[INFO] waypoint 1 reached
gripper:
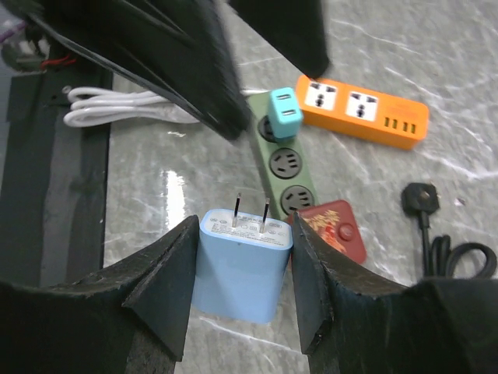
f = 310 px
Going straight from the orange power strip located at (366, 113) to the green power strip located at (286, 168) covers 11.8 cm.
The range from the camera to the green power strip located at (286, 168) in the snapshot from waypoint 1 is 33.8 cm.
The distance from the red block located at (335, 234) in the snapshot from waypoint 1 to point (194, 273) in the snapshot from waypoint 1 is 15.2 cm.
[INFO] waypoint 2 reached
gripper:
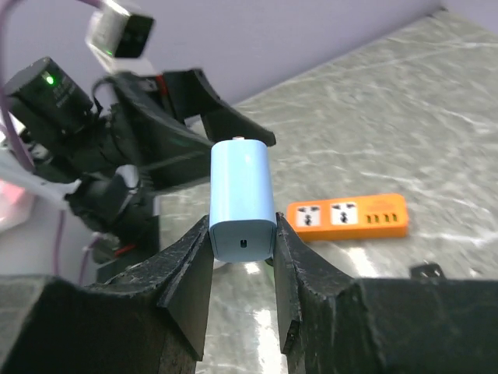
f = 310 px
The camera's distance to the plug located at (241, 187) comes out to 12.5 cm.
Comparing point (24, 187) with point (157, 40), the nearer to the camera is point (24, 187).
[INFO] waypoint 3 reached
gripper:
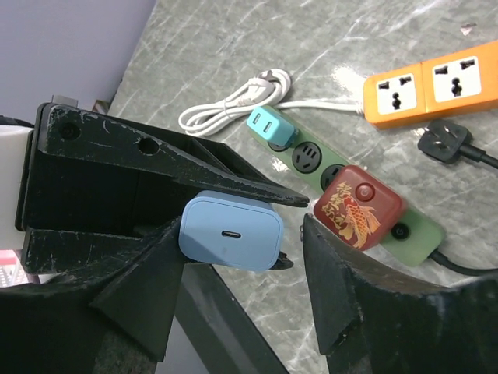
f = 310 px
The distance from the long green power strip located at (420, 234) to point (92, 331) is 28.6 cm.
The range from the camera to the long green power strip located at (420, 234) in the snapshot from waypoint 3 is 28.0 cm.
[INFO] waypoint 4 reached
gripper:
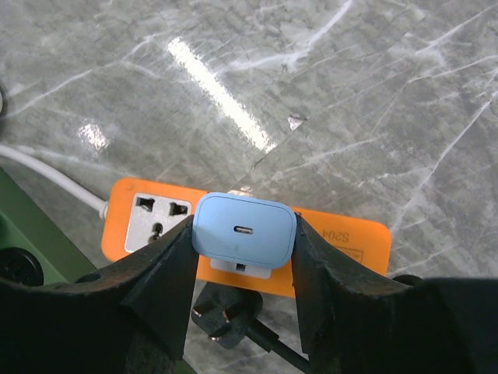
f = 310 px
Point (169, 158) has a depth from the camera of 20.2 cm.
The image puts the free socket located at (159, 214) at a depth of 17.1 cm.
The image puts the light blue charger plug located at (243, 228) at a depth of 12.8 cm.
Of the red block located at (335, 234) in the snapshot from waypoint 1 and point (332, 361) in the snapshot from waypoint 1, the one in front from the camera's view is point (332, 361) in the snapshot from waypoint 1.
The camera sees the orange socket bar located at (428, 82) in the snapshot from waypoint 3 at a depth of 27.9 cm.
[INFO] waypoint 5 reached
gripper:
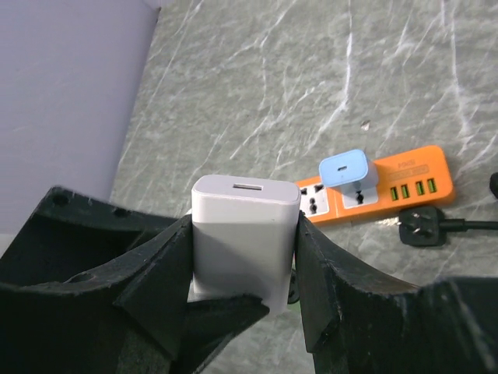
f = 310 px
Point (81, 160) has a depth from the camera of 63.4 cm.
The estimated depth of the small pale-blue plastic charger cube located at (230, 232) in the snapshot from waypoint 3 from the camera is 13.1 cm.
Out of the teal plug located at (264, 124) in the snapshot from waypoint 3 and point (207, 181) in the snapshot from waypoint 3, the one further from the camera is the teal plug located at (264, 124) in the snapshot from waypoint 3.
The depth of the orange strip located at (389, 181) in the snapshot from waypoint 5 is 28.5 cm.
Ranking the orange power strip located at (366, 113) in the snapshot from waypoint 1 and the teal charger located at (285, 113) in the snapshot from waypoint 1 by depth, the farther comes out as the orange power strip.
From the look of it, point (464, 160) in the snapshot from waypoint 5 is 27.9 cm from the camera.
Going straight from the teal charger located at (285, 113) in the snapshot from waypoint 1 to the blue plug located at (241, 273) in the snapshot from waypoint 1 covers 20.8 cm.
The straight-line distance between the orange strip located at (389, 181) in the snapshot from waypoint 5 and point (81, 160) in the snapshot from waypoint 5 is 60.3 cm.
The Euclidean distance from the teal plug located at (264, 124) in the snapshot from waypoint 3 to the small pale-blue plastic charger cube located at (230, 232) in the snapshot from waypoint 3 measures 21.6 cm.
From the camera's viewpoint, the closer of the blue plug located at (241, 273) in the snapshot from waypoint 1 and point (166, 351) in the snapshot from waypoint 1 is point (166, 351) in the snapshot from waypoint 1.
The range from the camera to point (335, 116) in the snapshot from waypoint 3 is 36.3 cm.
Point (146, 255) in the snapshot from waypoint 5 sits 9.6 cm from the camera.
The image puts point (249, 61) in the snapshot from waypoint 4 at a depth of 19.8 cm.
